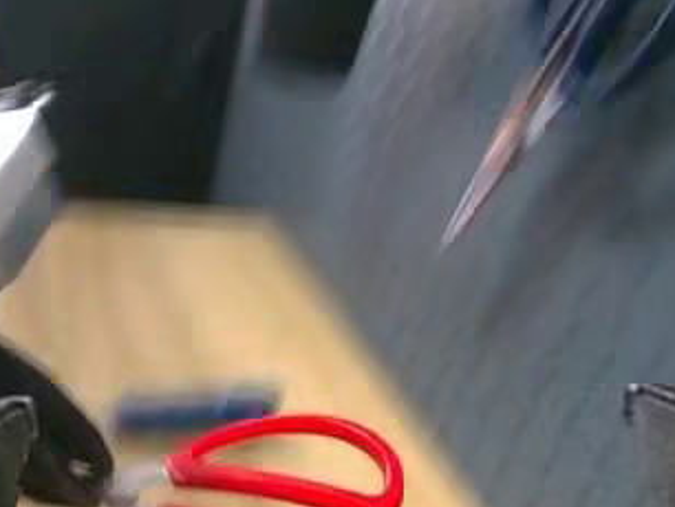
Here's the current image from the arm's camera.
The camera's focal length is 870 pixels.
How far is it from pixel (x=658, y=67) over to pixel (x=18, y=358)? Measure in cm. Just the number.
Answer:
25.2
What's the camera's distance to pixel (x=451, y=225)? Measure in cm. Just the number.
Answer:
45.7
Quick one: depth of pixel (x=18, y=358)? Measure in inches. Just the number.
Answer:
10.3
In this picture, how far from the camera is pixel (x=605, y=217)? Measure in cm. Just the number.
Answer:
36.1
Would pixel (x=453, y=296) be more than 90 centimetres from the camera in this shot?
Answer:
no
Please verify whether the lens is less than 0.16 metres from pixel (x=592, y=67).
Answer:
no
